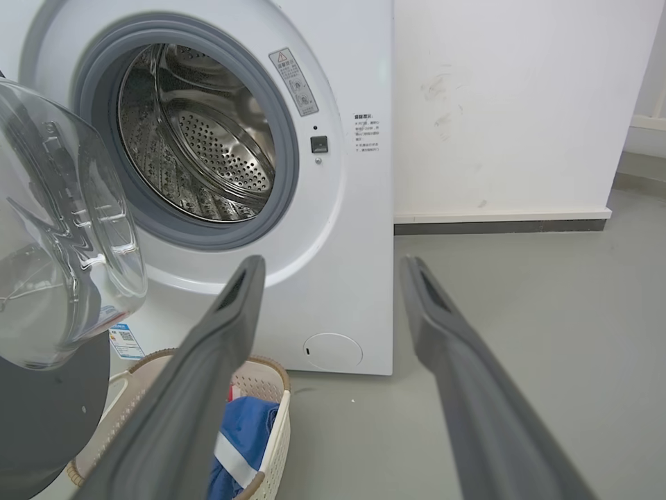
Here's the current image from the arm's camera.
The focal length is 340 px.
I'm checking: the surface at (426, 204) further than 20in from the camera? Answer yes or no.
yes
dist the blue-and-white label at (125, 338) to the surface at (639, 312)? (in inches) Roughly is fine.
45
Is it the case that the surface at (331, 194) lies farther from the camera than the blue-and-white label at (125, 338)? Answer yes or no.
no
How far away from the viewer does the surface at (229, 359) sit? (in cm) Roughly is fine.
8
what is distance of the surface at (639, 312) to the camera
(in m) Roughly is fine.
0.78
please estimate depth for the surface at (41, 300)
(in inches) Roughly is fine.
10
